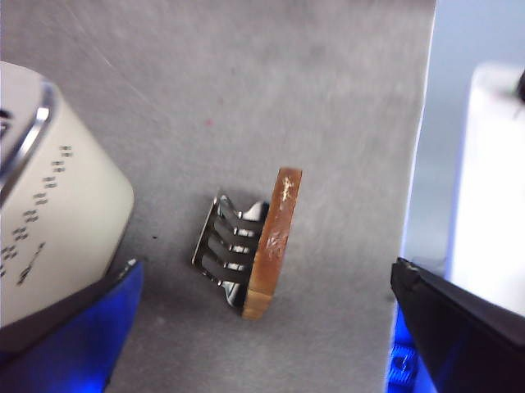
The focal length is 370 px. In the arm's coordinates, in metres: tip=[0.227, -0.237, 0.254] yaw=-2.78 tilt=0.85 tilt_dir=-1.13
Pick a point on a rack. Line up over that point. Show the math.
Rack: at (223, 250)
Spot straight below the gripper: (296, 348)
Gap right in the image ≈ -0.072 m
Gap up in the image ≈ 0.097 m
Image right, in the arm's axes = (cos(yaw), sin(yaw)) = (cos(-2.78), sin(-2.78)) = (-0.935, -0.354)
Image up, in the arm's axes = (-sin(yaw), cos(yaw)) = (0.354, -0.935)
Move = gap right * image right + gap up * image up = -0.072 * (-0.935, -0.354) + 0.097 * (0.354, -0.935) = (0.102, -0.065) m
New position = tip + move = (0.227, -0.237) + (0.102, -0.065) = (0.329, -0.302) m
Length of the move = sqrt(0.102^2 + (-0.065)^2) = 0.121 m
Lined up already (within 0.02 m)? 0.121 >= 0.02, so no
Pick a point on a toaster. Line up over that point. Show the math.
Toaster: at (57, 213)
Spot straight below the gripper: (296, 348)
Gap right in the image ≈ -0.171 m
Gap up in the image ≈ 0.085 m
Image right, in the arm's axes = (cos(yaw), sin(yaw)) = (cos(-2.78), sin(-2.78)) = (-0.935, -0.354)
Image up, in the arm's axes = (-sin(yaw), cos(yaw)) = (0.354, -0.935)
Move = gap right * image right + gap up * image up = -0.171 * (-0.935, -0.354) + 0.085 * (0.354, -0.935) = (0.190, -0.019) m
New position = tip + move = (0.227, -0.237) + (0.190, -0.019) = (0.417, -0.256) m
Length of the move = sqrt(0.190^2 + (-0.019)^2) = 0.191 m
Lined up already (within 0.02 m)? 0.191 >= 0.02, so no
